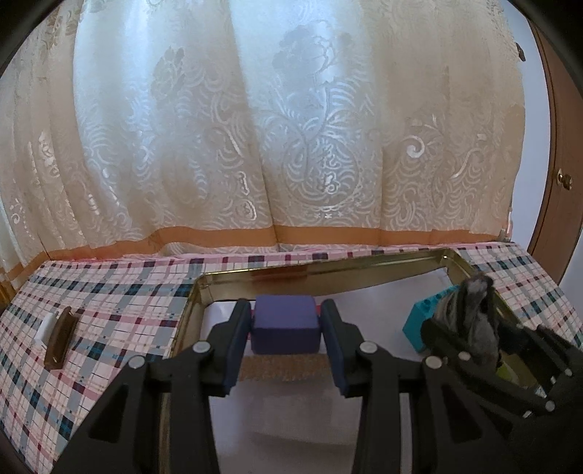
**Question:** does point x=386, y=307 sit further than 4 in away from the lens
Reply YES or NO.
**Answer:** YES

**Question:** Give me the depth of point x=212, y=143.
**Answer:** 9.0 in

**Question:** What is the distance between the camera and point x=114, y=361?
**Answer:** 6.2 in

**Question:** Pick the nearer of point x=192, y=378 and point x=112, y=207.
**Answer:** point x=192, y=378

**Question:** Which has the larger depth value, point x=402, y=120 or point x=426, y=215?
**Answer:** point x=426, y=215

